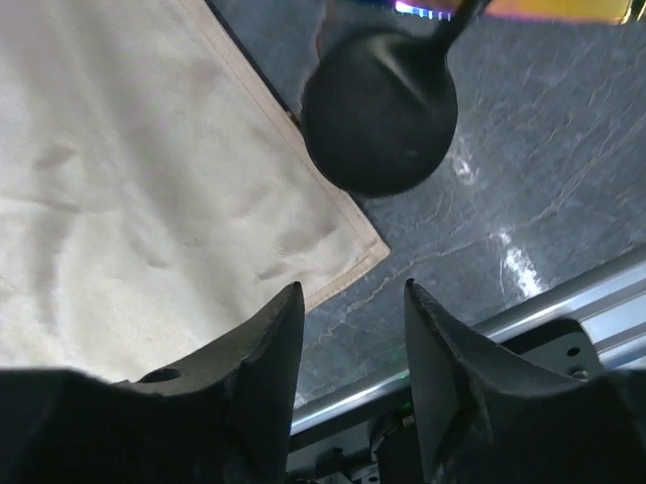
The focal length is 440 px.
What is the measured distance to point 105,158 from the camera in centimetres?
16.3

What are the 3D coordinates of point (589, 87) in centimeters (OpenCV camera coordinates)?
(9.4, -5.5, 14.5)

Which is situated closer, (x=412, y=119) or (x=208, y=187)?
(x=412, y=119)

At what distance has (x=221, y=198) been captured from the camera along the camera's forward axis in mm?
171

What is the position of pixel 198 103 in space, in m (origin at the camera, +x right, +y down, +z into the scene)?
(-0.042, -0.047, 0.152)

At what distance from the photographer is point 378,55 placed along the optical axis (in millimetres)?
136

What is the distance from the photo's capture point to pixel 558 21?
13.5 cm

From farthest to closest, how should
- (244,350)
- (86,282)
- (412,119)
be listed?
(86,282), (412,119), (244,350)

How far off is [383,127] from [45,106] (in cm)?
11.3

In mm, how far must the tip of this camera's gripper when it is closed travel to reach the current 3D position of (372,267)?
43

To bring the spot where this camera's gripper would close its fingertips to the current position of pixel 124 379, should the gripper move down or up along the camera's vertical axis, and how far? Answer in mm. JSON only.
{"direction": "down", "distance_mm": 53}

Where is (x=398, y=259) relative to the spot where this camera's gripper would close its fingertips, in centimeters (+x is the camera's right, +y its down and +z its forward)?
(2.2, -1.0, 3.8)

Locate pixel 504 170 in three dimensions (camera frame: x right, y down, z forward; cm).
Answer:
(7.0, -2.8, 16.4)

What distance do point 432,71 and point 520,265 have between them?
0.10 m

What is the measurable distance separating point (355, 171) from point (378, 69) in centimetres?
3.3

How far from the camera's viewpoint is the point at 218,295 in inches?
7.81

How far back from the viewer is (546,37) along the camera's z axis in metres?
0.14

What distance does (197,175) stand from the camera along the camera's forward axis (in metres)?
0.17

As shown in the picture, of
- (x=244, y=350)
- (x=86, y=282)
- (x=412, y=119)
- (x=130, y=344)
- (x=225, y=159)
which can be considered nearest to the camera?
(x=244, y=350)

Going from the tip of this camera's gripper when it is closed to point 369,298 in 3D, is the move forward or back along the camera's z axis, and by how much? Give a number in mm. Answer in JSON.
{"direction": "forward", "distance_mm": 50}

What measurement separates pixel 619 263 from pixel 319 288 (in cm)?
13.7

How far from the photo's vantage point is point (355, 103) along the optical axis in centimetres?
13.8

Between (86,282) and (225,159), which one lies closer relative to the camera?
(225,159)

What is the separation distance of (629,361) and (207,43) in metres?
0.25

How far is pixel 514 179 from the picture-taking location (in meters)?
0.17

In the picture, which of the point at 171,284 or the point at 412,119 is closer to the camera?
the point at 412,119

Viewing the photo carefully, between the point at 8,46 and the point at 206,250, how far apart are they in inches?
3.59
